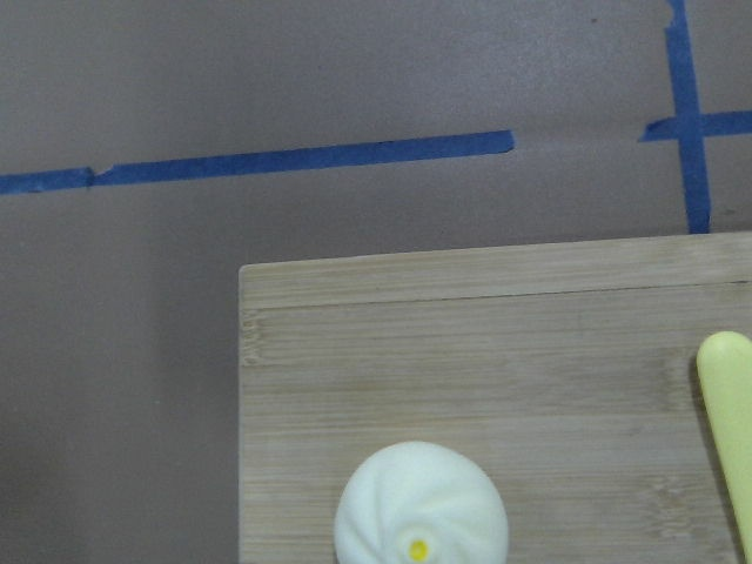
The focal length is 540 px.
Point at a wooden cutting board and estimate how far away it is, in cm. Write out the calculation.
Position in the image: (492, 353)
Opposite edges: (240, 398), (700, 398)
Apparent size = 700 − 240 = 460 px
Actual size ≈ 17.5 cm
Depth = focal length × actual size ÷ apparent size = 540 × 17.5 ÷ 460 = 20.5 cm
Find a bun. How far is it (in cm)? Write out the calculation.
Position in the image: (420, 502)
Opposite edges: (338, 502), (502, 502)
Apparent size = 502 − 338 = 164 px
Actual size ≈ 5.6 cm
Depth = focal length × actual size ÷ apparent size = 540 × 5.6 ÷ 164 = 18.4 cm
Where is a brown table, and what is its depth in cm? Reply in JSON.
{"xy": [141, 353], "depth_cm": 24.3}
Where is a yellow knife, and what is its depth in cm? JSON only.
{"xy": [729, 405], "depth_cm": 19.0}
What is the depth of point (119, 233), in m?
0.25
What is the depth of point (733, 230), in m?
0.22
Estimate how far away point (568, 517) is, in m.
0.20
